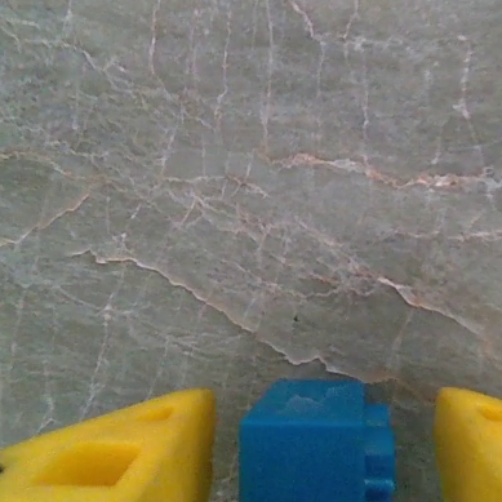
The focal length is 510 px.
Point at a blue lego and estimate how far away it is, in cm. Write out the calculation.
Location: (309, 466)
Opposite edges: (239, 458), (394, 458)
Span in pixels = 394 - 239 = 155 px
Real span ≈ 2.4 cm
Distance = focal length × real span / span in pixels = 510 × 2.4 / 155 = 7.9 cm
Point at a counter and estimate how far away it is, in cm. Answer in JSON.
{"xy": [319, 111], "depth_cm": 11.4}
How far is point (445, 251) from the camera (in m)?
0.11
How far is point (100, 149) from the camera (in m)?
0.12
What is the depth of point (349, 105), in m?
0.11
